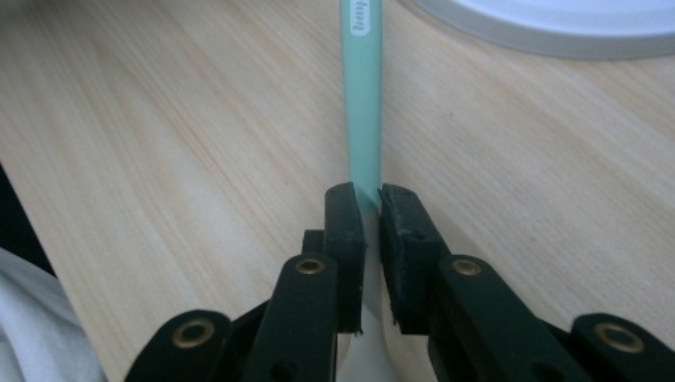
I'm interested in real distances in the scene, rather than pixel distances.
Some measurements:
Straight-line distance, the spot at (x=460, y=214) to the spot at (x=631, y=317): 60 millimeters.
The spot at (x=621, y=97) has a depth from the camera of 129 millimeters.
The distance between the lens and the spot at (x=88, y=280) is 136 millimeters.
